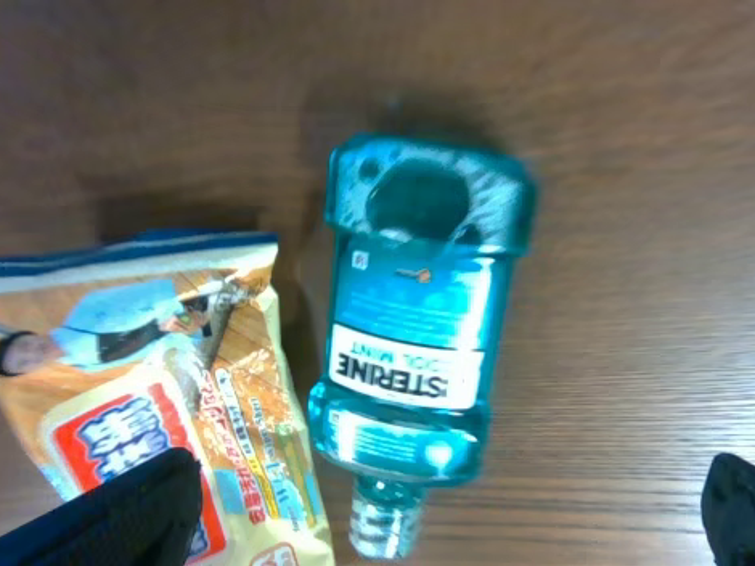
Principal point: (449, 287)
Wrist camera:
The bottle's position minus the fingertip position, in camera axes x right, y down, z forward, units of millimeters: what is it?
(-6, -63, 79)

